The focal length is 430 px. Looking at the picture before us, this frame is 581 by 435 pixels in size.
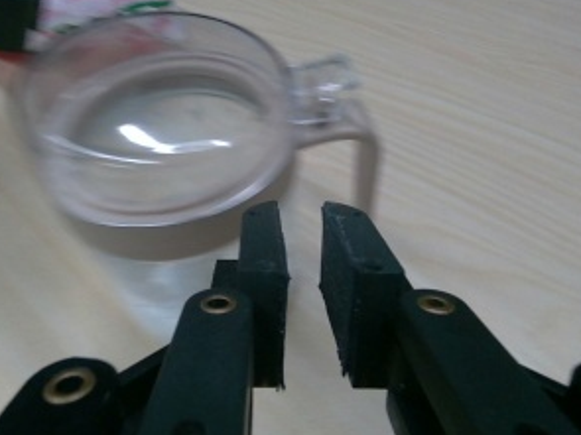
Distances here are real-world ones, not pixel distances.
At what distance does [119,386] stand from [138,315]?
139 mm

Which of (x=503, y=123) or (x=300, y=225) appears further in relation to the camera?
(x=503, y=123)

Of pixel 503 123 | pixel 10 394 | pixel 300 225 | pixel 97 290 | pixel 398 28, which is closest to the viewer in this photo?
pixel 10 394

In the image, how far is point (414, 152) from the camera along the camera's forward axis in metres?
0.25

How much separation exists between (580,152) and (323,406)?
20.6cm

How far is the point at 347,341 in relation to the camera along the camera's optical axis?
0.08 meters

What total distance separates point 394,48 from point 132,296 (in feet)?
0.84

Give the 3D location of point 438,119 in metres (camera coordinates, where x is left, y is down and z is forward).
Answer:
(-0.092, -0.061, 0.271)

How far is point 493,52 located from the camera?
31.9cm

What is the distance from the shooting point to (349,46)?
0.33 m

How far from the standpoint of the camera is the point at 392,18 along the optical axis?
1.155ft

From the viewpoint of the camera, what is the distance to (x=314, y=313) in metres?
0.19

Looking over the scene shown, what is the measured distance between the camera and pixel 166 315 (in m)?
0.19

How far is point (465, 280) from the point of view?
0.20 metres

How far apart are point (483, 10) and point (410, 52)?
94 millimetres

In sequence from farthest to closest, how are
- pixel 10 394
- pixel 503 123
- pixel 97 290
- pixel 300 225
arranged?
pixel 503 123
pixel 300 225
pixel 97 290
pixel 10 394

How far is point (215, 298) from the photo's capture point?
0.07 metres

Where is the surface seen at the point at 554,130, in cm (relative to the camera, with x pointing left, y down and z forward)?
(-15.8, -5.2, 26.5)

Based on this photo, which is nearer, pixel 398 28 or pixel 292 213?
pixel 292 213

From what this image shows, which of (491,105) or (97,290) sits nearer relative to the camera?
(97,290)

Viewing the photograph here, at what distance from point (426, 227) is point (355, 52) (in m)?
0.17

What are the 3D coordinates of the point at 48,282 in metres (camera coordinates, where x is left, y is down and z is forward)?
(0.117, 0.031, 0.199)

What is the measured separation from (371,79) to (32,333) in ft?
0.83
